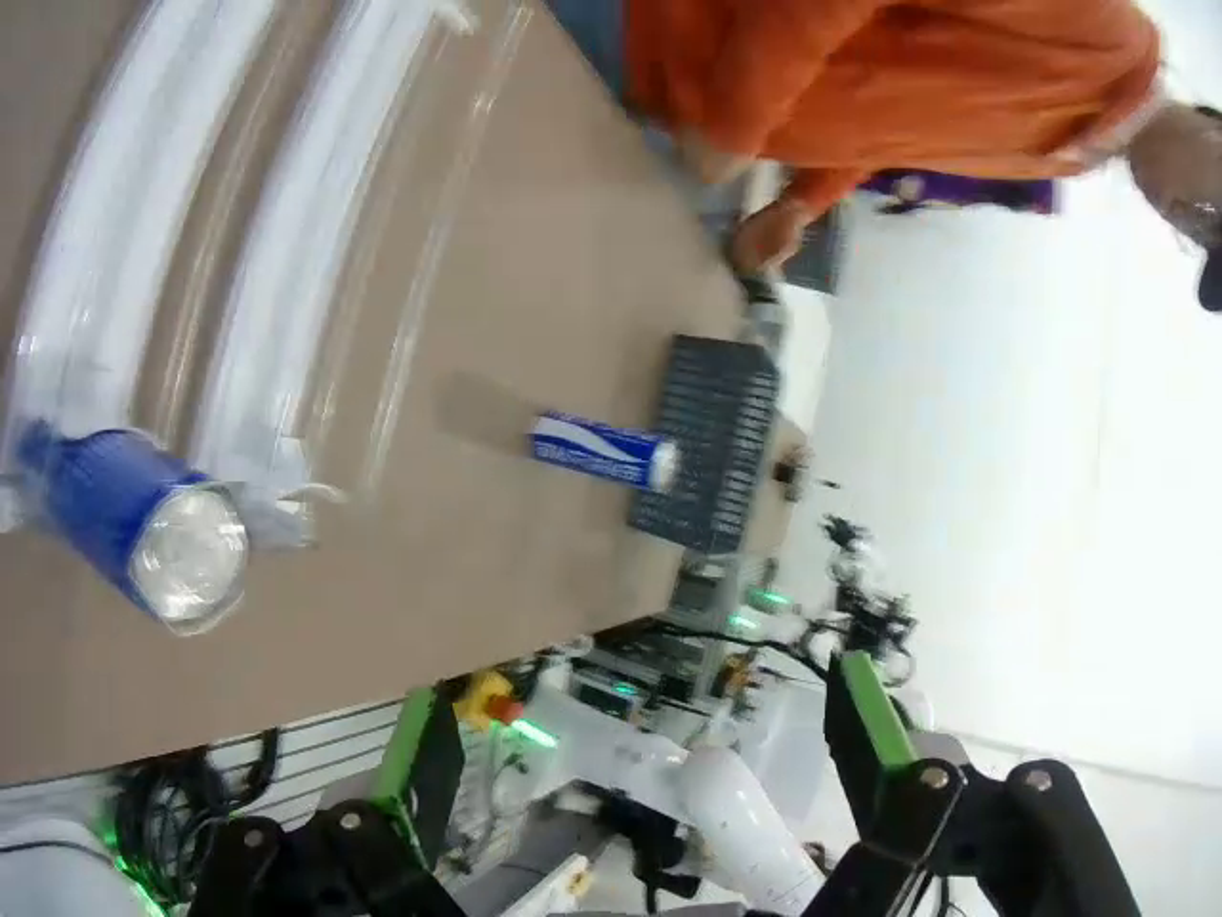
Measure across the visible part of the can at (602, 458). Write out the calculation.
Real size ≈ 4.7 cm
Opposite edges: (599, 475), (610, 427)
Size in the image = √((610 − 599)² + (475 − 427)²) = 49 px
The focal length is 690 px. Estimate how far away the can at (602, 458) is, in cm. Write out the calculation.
Depth = focal length × real size ÷ size in the image = 690 × 4.7 ÷ 49 = 66.2 cm
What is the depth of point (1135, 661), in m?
3.623
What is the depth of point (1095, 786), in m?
3.609
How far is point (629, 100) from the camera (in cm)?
66.3
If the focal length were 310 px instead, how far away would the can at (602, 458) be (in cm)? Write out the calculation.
Depth = focal length × real size ÷ size in the image = 310 × 4.7 ÷ 49 = 29.7 cm
